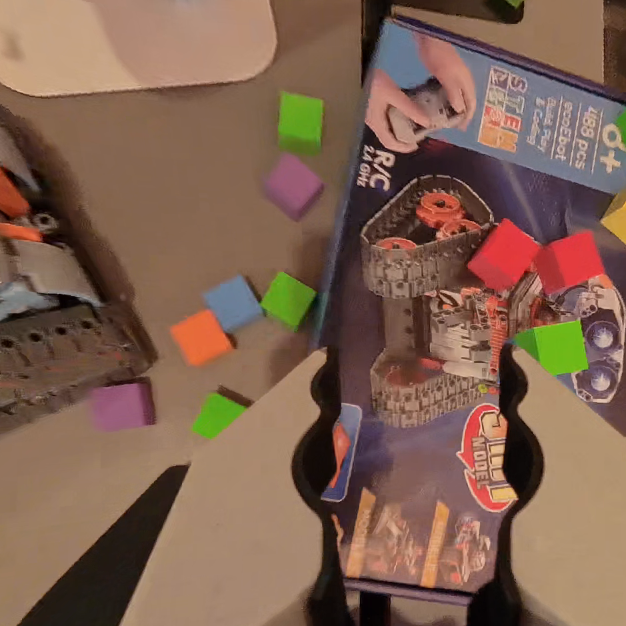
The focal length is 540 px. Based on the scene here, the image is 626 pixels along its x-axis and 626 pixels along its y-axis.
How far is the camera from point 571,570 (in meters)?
0.06

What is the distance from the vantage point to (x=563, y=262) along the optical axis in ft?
0.93

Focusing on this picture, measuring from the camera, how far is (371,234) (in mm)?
310

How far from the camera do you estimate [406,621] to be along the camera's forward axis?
0.32 meters

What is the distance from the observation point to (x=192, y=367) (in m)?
0.35

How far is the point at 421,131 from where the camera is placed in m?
0.32

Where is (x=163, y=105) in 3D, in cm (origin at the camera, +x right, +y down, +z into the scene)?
(-8.5, -12.2, 38.4)

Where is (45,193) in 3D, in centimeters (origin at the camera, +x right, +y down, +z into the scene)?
(-14.1, -5.9, 34.8)

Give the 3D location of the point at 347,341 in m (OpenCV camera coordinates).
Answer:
(0.021, 0.018, 0.298)

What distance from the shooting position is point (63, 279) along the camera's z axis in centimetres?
27.7

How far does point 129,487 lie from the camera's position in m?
0.34

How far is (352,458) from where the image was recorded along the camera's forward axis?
0.936ft
